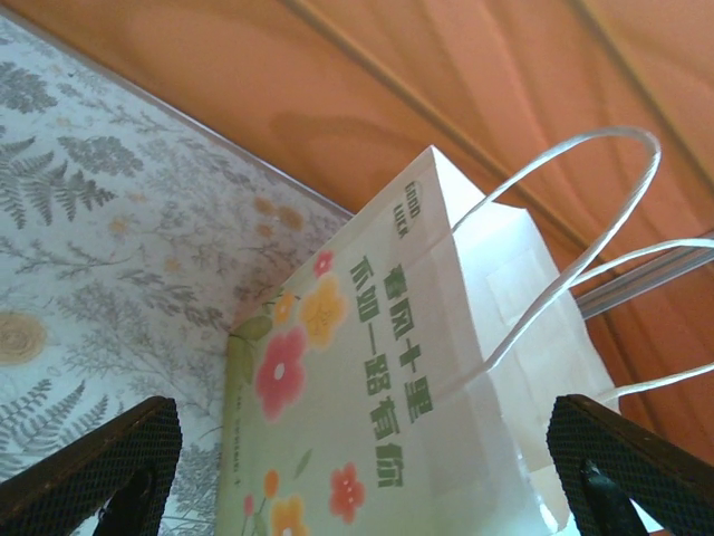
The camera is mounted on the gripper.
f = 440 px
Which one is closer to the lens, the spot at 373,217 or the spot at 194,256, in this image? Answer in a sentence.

The spot at 373,217 is the nearer one.

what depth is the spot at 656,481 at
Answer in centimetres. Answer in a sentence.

That's 6.2 cm.

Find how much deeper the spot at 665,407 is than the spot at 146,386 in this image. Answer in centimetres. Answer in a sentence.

Depth difference is 38.7 cm.

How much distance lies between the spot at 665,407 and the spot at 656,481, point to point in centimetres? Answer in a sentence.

It's about 84.3 cm.

